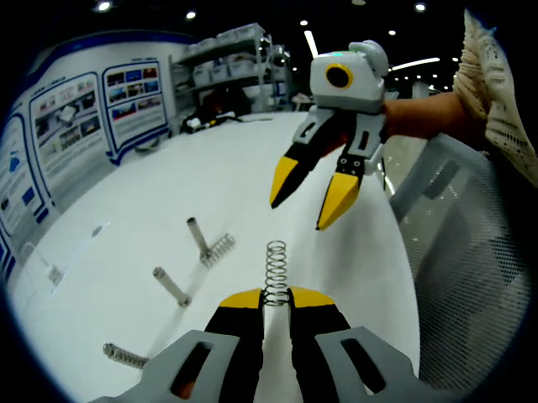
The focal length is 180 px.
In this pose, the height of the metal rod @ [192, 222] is 2.2 inches.
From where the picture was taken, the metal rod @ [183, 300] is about 6.0 inches away.
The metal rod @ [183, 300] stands 2.2 inches high.
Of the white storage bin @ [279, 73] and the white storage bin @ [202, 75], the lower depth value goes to the white storage bin @ [202, 75].
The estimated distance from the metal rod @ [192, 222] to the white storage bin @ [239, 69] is 100.1 inches.
